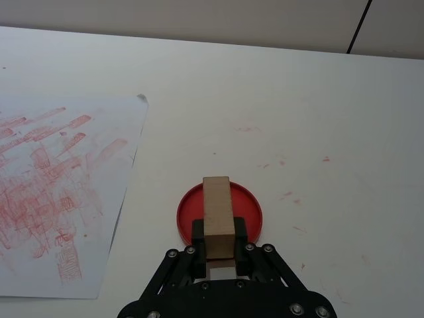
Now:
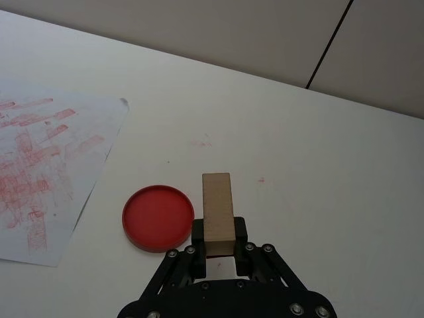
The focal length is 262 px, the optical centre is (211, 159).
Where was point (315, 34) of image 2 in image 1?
out of view
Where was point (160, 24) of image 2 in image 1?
[167, 10]
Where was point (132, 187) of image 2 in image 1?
[169, 191]
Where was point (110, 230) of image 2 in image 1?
[153, 245]
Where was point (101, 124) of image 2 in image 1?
[121, 126]
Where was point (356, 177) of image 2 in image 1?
out of view
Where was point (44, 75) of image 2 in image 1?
[52, 84]
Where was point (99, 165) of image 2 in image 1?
[127, 172]
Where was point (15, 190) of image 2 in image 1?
[37, 213]
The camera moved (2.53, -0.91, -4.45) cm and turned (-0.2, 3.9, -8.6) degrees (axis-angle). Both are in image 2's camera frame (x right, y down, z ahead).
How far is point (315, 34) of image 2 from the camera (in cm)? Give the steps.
In image 1: out of view, so can't triangulate
Depth ~ 36.5 cm
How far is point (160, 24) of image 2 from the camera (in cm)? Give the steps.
In image 1: (167, 10)
Lens distortion: small
Corrected for the turn = (167, 10) rotated by (0.2, -3.9, 8.6) degrees = (172, 1)
Shift in y = 1 - 24 = -23 px
Pixels from centre = 1 - 159 = -158 px
Depth = (focal length * move down - pixels from centre * move ahead) / shift = (262 * (-0.91) - (-158) * (-4.45)) / (-23) = (-238.42 - 703.1) / (-23) = -941.52 / (-23) = 40.9 cm
